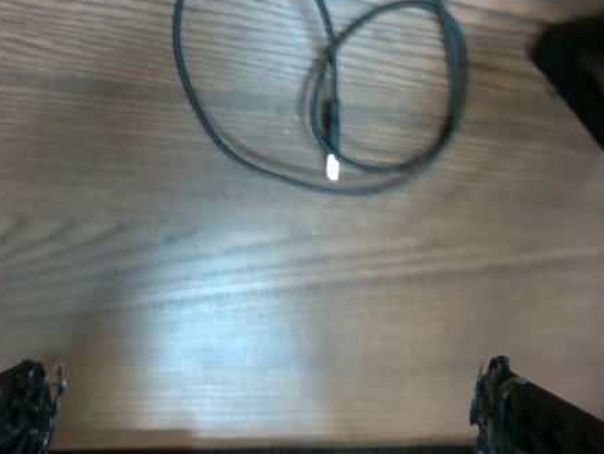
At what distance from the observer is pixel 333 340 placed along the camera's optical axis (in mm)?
356

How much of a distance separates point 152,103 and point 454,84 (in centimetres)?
19.1

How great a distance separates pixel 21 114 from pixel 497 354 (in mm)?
403

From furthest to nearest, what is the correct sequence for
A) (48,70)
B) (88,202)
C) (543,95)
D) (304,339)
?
1. (304,339)
2. (543,95)
3. (88,202)
4. (48,70)

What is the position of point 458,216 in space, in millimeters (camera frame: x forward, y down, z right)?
(332, -8, 112)

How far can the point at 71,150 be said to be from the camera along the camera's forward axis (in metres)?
0.27

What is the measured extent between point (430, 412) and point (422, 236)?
0.579ft

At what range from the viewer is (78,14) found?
9.39 inches

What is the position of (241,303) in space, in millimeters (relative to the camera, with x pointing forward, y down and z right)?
(328, 57, -45)

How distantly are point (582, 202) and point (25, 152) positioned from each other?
1.277ft

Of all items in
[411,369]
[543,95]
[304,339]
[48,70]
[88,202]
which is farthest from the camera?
[411,369]

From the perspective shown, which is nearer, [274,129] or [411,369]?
[274,129]

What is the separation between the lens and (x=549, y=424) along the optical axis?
0.252 ft

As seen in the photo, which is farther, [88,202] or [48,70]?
[88,202]

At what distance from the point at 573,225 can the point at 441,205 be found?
0.11m

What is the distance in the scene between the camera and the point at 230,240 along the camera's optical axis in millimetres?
307

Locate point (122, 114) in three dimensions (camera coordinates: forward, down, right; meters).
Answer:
(0.263, -0.068, -0.109)

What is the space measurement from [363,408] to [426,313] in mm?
104

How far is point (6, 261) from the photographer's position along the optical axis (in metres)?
0.28

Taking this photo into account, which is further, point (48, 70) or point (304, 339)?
point (304, 339)

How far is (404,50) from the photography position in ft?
0.92

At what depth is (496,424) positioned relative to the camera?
0.307 feet

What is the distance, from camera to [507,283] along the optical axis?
0.36 meters
